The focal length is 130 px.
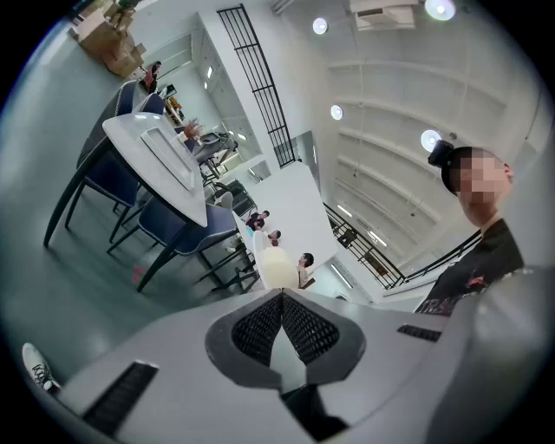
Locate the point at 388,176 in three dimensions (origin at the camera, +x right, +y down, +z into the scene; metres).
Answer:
(4.420, -1.920, 4.197)

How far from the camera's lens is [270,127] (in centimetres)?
405.0

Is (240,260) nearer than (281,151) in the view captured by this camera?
Yes

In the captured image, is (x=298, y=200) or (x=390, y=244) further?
(x=390, y=244)

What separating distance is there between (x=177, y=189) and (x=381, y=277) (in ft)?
18.180

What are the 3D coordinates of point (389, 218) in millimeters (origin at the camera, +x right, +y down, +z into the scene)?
(5055, -235, 4945)

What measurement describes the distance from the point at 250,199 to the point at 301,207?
1470mm

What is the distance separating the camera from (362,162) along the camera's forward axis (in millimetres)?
4925

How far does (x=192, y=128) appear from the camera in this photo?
90.5cm

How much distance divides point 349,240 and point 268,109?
17.871ft

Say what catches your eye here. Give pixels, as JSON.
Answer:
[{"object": "plate", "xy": [261, 250]}]

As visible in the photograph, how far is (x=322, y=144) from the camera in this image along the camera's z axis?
17.074ft

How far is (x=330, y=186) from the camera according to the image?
697.3 cm

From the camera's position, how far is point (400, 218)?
4490 mm

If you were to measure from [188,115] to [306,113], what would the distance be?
4.990 meters

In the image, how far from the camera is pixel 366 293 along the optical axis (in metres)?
3.474

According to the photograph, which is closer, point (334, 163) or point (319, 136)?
point (319, 136)

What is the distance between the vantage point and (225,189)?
353.0 centimetres
